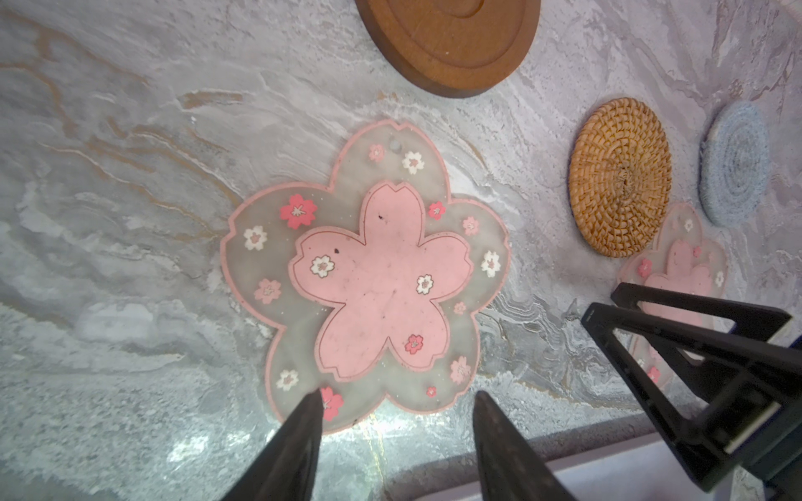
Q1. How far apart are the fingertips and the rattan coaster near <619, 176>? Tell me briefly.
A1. Around 21.8 cm to the rattan coaster near <619, 176>.

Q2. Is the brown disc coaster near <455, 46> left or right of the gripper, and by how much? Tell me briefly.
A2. Best guess: 3.0 cm right.

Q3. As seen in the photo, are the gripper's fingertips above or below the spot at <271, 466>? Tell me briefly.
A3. The gripper's fingertips appear above the spot at <271, 466> in the photo.

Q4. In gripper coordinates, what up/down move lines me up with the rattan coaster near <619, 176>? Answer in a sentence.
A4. Go 3.8 cm up.

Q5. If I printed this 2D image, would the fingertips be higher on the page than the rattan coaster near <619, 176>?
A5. No.

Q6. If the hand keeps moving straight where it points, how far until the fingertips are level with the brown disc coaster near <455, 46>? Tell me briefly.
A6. Approximately 11.4 cm.

